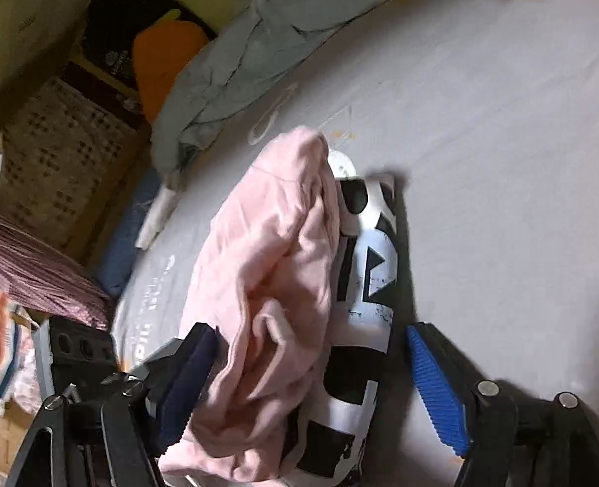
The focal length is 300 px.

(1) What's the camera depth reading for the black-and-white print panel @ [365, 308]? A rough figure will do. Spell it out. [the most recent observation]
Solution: Twelve centimetres.
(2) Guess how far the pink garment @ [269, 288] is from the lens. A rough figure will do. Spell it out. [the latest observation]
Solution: Twelve centimetres.
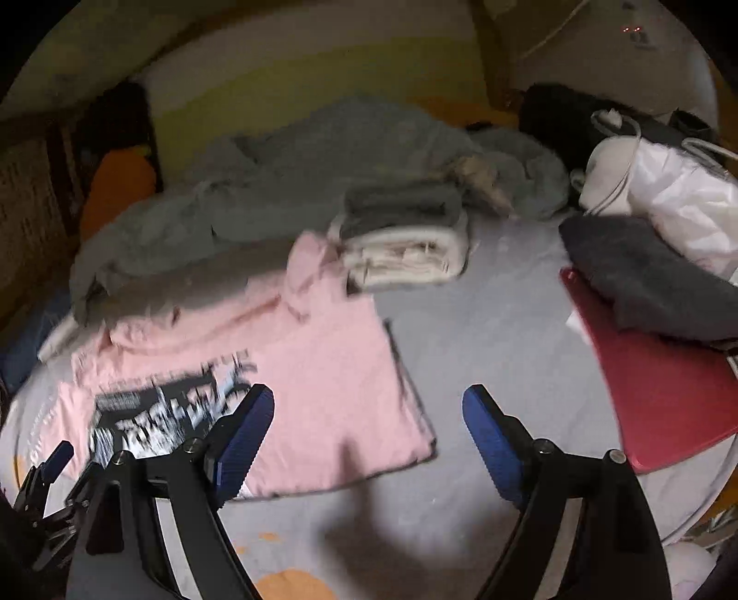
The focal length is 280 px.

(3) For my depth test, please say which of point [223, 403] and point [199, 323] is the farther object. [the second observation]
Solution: Point [199, 323].
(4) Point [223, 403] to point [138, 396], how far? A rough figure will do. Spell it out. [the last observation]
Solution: Thirteen centimetres.
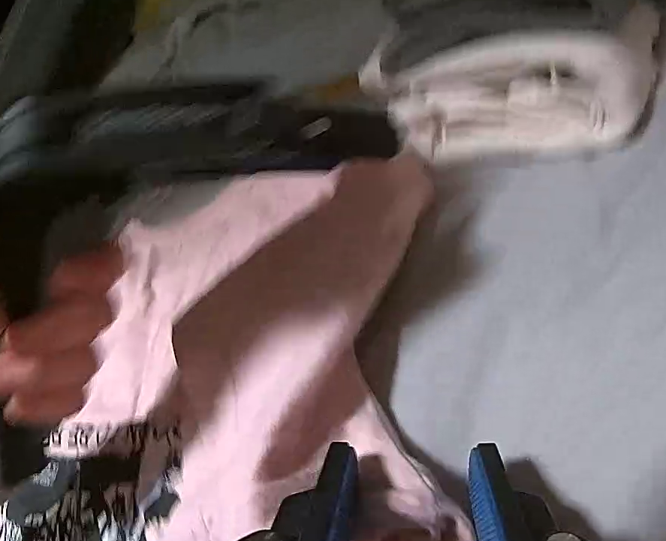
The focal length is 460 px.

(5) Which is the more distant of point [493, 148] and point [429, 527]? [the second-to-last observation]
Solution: Point [493, 148].
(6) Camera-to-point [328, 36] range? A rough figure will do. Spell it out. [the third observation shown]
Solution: Forty-five centimetres.
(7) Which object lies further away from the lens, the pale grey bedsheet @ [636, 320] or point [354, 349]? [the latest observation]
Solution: Point [354, 349].
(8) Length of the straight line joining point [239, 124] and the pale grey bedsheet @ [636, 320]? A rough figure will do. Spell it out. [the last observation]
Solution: Thirteen centimetres.
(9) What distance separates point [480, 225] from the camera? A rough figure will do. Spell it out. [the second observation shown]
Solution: Thirty-nine centimetres.
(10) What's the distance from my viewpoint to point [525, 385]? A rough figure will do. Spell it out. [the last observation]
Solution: Thirteen centimetres.
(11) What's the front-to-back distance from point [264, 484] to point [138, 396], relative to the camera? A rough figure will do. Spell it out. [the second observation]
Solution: Seven centimetres.
